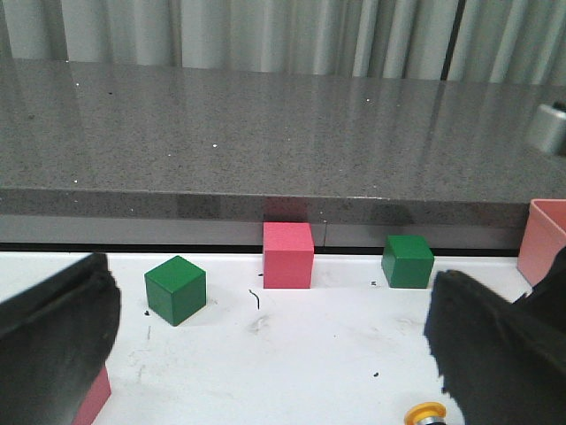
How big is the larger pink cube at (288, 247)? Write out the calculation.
True size ≈ 8.1 cm
Endpoints: (288, 222), (288, 288)
Size in the image = 288 - 222 = 66 px
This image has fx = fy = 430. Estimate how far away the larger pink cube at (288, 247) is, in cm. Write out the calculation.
Distance from the camera = focal length · true size / size in the image = 430 · 8.1 / 66 = 52.8 cm
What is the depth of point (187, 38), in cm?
107.2
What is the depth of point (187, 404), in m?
0.40
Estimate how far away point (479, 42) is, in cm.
112.0
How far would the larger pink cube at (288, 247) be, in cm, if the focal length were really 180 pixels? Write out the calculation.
Distance from the camera = focal length · true size / size in the image = 180 · 8.1 / 66 = 22.1 cm
